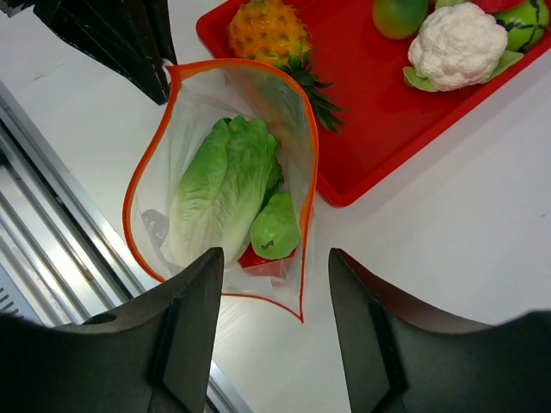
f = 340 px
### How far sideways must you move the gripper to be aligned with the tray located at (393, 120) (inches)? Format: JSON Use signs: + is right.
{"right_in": 6.6}

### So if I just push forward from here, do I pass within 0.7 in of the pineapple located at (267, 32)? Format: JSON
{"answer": false}

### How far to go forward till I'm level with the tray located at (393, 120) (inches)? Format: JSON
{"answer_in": 13.0}

